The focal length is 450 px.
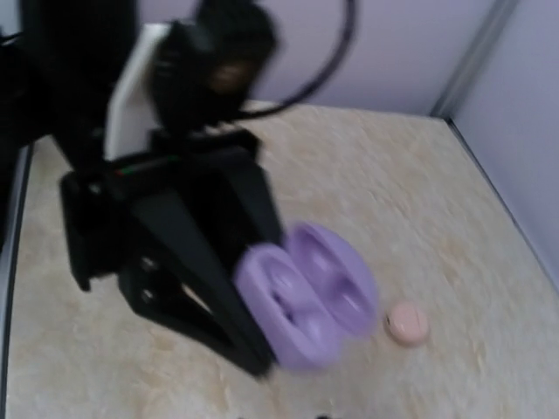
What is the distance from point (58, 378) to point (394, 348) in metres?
0.337

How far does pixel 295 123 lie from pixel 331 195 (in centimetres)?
14.9

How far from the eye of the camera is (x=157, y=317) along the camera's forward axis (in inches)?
7.56

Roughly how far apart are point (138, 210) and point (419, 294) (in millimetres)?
437

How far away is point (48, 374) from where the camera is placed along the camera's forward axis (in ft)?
1.133

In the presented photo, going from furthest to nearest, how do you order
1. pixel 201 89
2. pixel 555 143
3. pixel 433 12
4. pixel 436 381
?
pixel 433 12, pixel 555 143, pixel 436 381, pixel 201 89

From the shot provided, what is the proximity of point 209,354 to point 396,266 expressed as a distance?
0.862 feet

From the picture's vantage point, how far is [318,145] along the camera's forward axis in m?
0.662

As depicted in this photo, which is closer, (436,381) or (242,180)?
(242,180)

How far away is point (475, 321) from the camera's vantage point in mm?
519

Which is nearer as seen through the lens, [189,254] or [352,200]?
[189,254]

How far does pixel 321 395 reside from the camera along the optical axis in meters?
0.406

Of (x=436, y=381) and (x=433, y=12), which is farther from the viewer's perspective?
(x=433, y=12)

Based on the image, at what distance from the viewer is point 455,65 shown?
0.805 m

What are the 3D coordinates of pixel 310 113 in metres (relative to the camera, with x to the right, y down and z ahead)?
(0.057, -0.157, 0.715)

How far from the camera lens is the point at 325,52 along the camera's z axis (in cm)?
71.8

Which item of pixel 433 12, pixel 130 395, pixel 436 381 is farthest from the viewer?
pixel 433 12

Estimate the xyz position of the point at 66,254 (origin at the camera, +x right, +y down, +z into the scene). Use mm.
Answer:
(-211, 45, 425)

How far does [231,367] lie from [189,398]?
5.0 cm

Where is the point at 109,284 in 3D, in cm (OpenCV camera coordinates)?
(-16.2, 7.3, 41.8)

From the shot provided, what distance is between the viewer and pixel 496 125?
2.482 ft

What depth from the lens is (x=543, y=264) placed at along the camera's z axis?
0.643 meters

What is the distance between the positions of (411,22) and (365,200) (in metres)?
0.339
